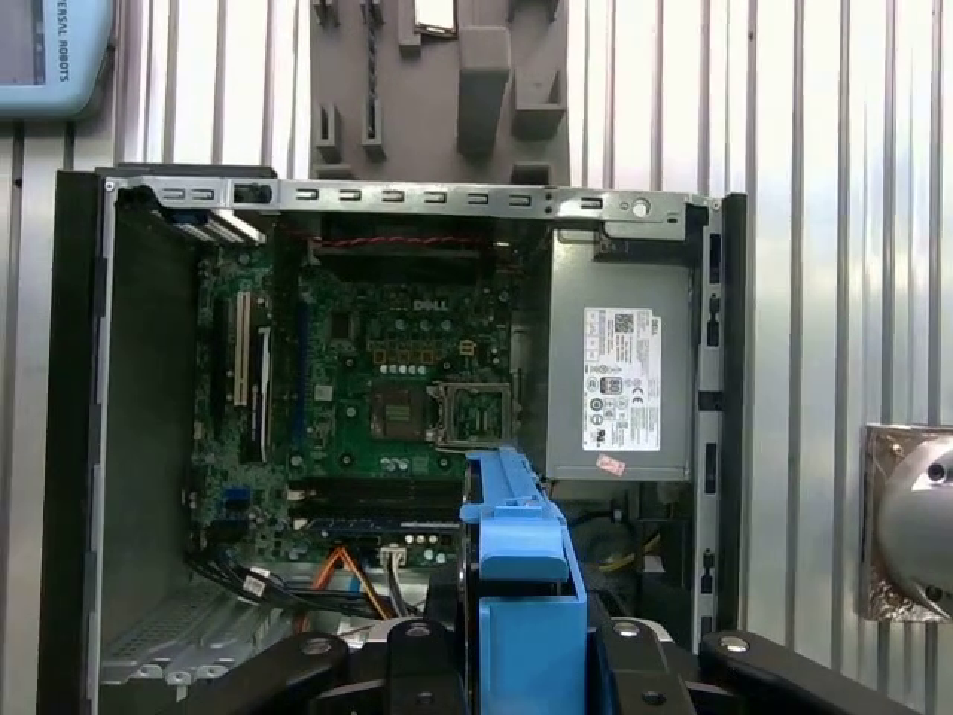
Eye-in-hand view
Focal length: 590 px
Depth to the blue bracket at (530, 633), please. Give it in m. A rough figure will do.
0.12 meters
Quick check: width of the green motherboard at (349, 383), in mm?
242 millimeters
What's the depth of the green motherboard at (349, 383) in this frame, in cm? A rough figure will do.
46 centimeters
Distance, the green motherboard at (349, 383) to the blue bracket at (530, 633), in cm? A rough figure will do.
36 centimeters
